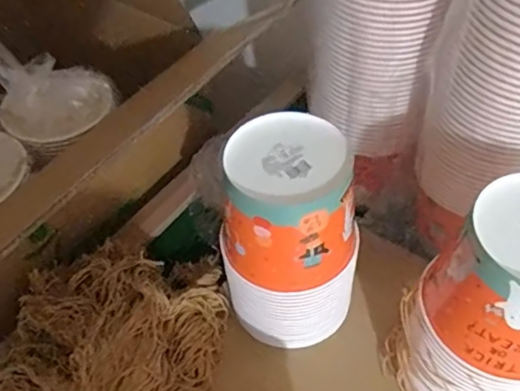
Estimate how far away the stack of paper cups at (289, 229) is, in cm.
64.4
